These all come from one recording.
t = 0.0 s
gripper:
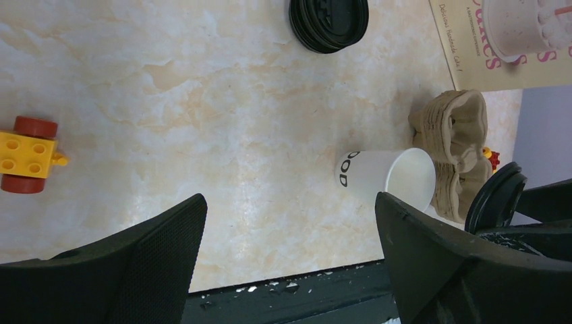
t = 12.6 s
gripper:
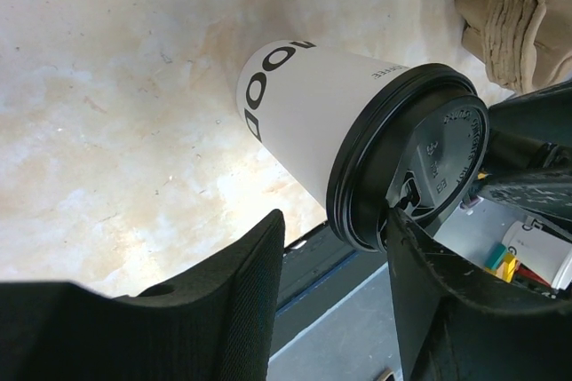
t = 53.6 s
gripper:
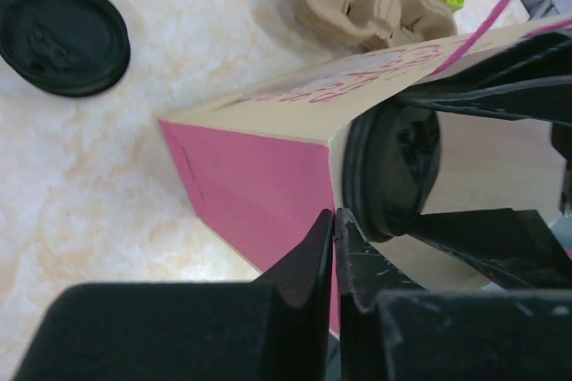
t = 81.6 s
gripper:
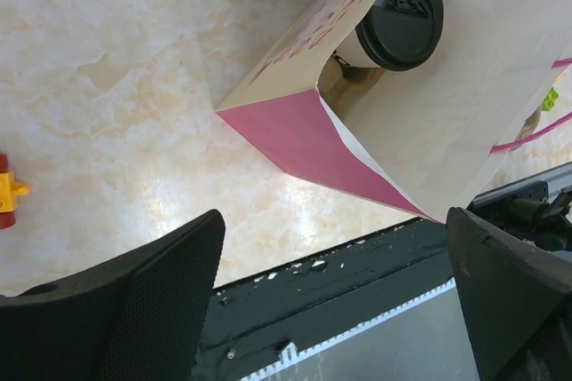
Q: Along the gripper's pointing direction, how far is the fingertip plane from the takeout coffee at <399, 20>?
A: Roughly 0.234 m.
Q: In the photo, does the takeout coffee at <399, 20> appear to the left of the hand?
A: No
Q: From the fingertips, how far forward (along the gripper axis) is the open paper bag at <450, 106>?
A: 0.149 m from the fingertips.
